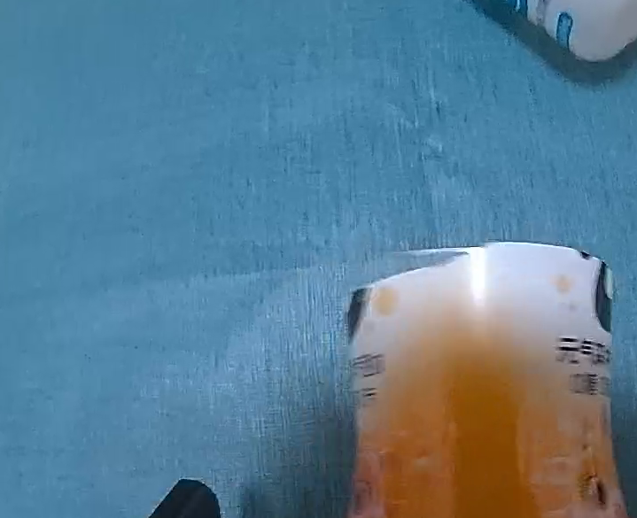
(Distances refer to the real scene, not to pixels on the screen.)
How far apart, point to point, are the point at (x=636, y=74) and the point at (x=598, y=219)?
That's roughly 6.7 cm.
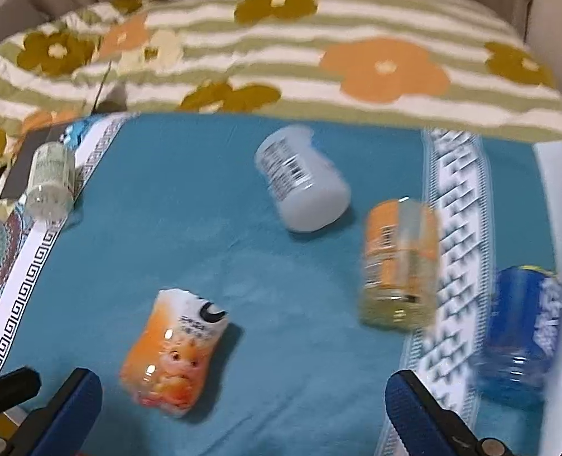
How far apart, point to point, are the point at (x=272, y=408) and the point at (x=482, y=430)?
That's roughly 16.9 cm.
